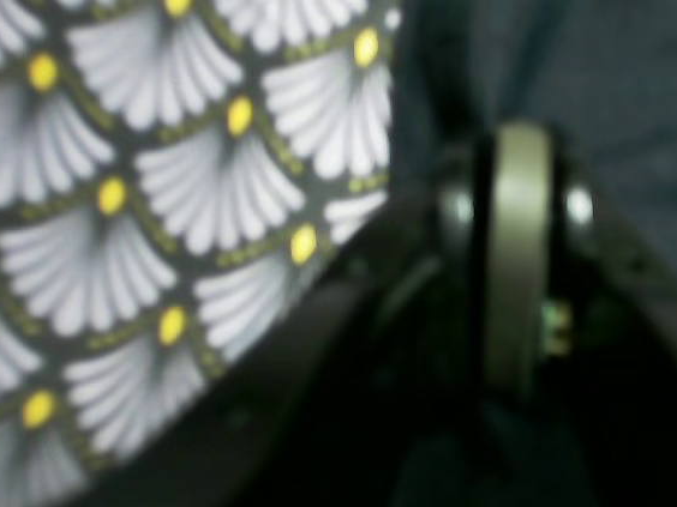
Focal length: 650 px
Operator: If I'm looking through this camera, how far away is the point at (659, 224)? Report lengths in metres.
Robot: 0.114m
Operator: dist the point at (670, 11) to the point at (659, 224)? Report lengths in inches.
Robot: 1.7in
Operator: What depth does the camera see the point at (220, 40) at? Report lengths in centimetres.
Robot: 13.3cm
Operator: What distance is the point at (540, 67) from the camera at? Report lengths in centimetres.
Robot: 11.8cm
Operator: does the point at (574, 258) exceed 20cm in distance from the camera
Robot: No
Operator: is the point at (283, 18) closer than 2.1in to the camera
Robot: No
